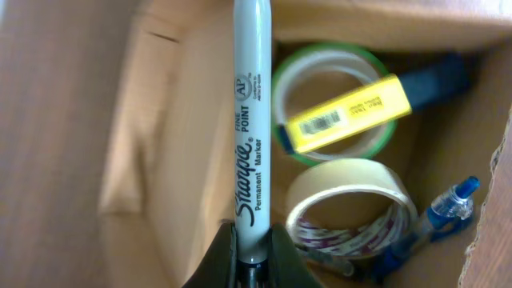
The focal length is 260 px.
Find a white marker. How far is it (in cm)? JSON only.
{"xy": [253, 15], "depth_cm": 7.4}
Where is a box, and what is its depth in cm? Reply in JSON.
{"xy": [385, 27], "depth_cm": 14.7}
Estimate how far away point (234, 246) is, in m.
0.08
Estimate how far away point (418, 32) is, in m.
0.14
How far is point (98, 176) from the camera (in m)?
0.29
